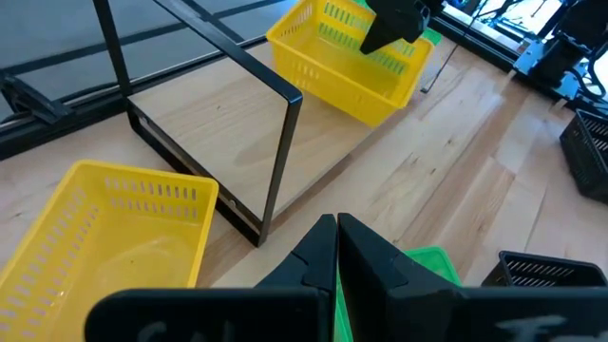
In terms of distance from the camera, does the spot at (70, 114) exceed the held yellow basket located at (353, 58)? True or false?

False.

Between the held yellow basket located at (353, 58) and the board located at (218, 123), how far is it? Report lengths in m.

From the board located at (218, 123) to the held yellow basket located at (353, 58) it is 0.203m.

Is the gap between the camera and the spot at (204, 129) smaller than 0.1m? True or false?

False.

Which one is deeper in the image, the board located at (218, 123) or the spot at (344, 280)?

Of the two, the spot at (344, 280) and the board located at (218, 123), the farther is the board located at (218, 123).

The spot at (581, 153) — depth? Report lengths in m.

From the viewpoint of this photo, the spot at (581, 153) is 0.473m away.

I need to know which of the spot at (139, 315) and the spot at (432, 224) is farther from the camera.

Given the spot at (139, 315) and the spot at (432, 224), the farther one from the lens is the spot at (432, 224).

